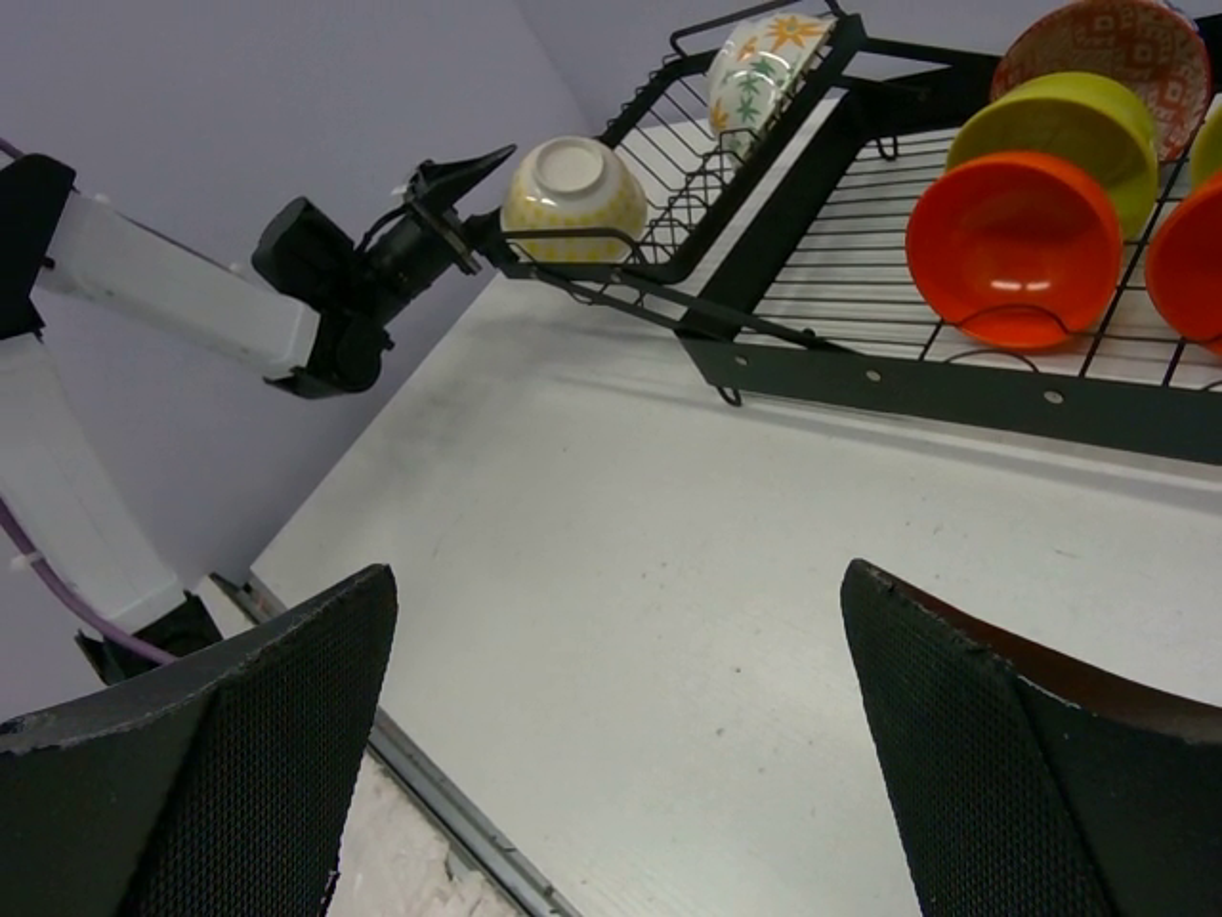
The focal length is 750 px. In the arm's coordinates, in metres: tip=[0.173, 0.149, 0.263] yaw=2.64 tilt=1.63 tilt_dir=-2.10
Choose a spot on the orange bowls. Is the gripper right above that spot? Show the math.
Orange bowls: at (1014, 239)
Spot straight below the gripper: (942, 877)
Gap right in the picture: about 0.138 m
Gap up in the picture: about 0.291 m
Picture right, in the arm's axes = (cos(yaw), sin(yaw)) = (cos(2.64), sin(2.64)) = (-0.877, 0.481)
Picture up, in the arm's axes = (-sin(yaw), cos(yaw)) = (-0.481, -0.877)
Move = gap right * picture right + gap up * picture up = 0.138 * (-0.877, 0.481) + 0.291 * (-0.481, -0.877) = (-0.261, -0.189) m
Goal = tip + move = (0.173, 0.149) + (-0.261, -0.189) = (-0.088, -0.040) m
Distance to move = sqrt((-0.261)^2 + (-0.189)^2) = 0.322 m
Lined up (within 0.02 m)? 0.322 >= 0.02, so no
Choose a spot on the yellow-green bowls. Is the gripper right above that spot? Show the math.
Yellow-green bowls: at (1070, 123)
Spot straight below the gripper: (942, 877)
Gap right in the picture: about 0.180 m
Gap up in the picture: about 0.310 m
Picture right, in the arm's axes = (cos(yaw), sin(yaw)) = (cos(2.64), sin(2.64)) = (-0.877, 0.481)
Picture up, in the arm's axes = (-sin(yaw), cos(yaw)) = (-0.481, -0.877)
Move = gap right * picture right + gap up * picture up = 0.180 * (-0.877, 0.481) + 0.310 * (-0.481, -0.877) = (-0.307, -0.185) m
Goal = tip + move = (0.173, 0.149) + (-0.307, -0.185) = (-0.134, -0.036) m
Distance to move = sqrt((-0.307)^2 + (-0.185)^2) = 0.358 m
Lined up (within 0.02 m)? 0.358 >= 0.02, so no
